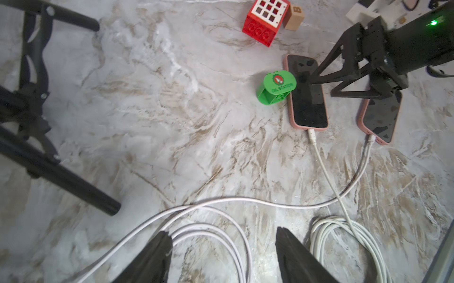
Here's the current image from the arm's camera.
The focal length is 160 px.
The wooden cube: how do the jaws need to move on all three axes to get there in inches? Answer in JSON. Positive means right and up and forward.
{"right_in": 6, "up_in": 6, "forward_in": 14}
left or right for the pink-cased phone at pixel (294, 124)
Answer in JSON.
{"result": "right"}
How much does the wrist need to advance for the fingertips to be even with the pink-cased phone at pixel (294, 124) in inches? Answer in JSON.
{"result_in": 8}
